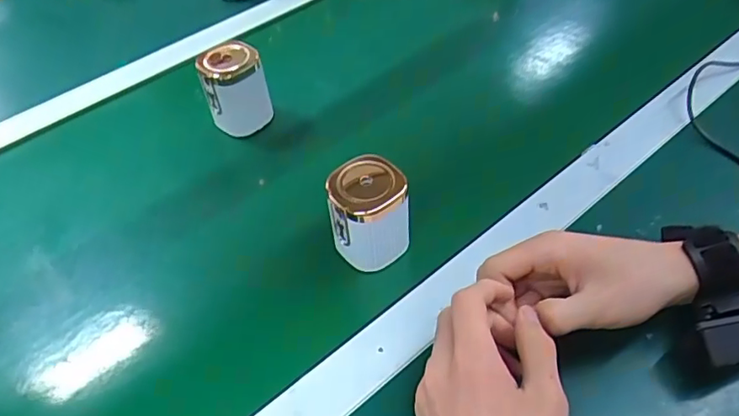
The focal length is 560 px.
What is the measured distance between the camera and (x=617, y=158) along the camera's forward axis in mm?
505

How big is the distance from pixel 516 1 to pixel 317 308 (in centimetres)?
52.8

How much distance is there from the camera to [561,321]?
0.343 meters

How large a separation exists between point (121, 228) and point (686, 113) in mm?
539

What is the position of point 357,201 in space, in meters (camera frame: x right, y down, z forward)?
(-0.009, -0.004, 0.395)

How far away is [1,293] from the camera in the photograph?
44.8 centimetres

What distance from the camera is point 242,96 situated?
0.534 meters

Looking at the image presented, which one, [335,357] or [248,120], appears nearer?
[335,357]

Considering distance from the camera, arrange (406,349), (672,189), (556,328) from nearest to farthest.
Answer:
(556,328), (406,349), (672,189)

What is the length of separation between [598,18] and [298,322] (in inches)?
26.88

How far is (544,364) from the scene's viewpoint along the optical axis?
1.040ft

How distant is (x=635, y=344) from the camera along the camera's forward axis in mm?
388

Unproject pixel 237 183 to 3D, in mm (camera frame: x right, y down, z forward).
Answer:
(-137, -26, 585)

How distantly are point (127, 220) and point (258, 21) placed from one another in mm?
313

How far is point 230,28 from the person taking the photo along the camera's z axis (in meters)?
0.683

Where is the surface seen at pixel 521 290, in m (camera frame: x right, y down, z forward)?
(0.108, 0.059, 0.400)

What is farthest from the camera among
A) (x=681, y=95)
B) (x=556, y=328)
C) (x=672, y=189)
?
(x=681, y=95)

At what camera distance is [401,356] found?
15.41 inches

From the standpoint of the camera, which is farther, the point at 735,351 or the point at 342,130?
the point at 342,130

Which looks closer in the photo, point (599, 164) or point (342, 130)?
point (599, 164)

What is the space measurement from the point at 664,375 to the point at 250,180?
41.1 centimetres

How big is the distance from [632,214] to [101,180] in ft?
1.584

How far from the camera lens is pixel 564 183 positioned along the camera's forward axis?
19.27 inches
